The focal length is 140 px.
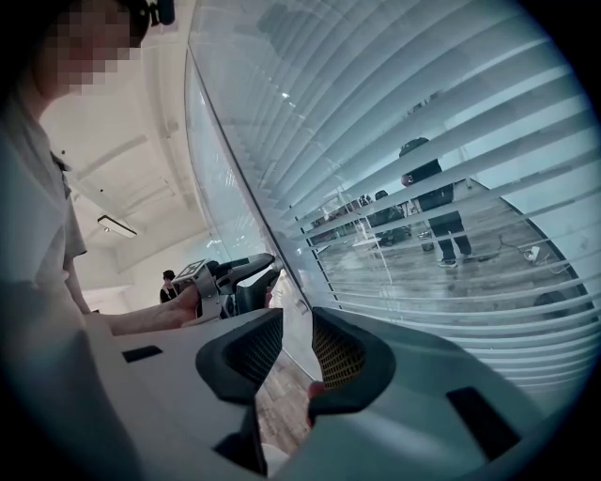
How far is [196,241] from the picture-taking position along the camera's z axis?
372.0 centimetres

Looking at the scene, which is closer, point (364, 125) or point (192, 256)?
point (364, 125)

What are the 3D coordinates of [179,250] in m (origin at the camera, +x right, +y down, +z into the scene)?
(-3.407, 0.338, 3.356)

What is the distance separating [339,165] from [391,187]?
0.185ft

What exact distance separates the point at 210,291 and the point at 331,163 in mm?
244

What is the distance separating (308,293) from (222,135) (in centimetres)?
40.3

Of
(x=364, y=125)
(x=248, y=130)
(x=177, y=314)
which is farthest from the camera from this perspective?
(x=248, y=130)

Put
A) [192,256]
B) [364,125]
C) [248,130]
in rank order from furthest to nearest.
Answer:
1. [192,256]
2. [248,130]
3. [364,125]

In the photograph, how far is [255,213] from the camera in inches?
10.96

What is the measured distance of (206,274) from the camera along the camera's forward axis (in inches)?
8.14

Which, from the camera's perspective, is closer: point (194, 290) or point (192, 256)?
point (194, 290)

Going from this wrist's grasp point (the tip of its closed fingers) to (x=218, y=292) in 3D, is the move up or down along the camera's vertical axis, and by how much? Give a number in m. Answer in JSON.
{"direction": "down", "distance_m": 0.033}

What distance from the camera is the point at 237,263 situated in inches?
9.41

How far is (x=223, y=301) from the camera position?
182mm

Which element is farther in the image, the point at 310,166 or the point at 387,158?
the point at 310,166

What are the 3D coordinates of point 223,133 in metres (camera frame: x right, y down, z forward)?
(-0.175, -0.243, 0.264)

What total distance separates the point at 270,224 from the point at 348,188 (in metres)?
0.170

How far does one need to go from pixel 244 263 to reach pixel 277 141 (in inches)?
8.09

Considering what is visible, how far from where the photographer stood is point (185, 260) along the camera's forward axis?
10.965 feet

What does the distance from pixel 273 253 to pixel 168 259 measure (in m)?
4.551

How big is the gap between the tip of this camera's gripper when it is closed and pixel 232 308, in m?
0.138

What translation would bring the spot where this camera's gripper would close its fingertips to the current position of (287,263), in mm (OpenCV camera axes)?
(-15, -4, 166)

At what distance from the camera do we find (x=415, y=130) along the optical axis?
0.235 feet

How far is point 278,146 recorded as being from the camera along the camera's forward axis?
7.40 inches

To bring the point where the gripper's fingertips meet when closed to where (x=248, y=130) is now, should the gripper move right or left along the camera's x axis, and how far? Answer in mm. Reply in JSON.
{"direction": "left", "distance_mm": 91}

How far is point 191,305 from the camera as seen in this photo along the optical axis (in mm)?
177

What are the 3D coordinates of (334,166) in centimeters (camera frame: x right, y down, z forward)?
(3.8, -7.7, 14.1)
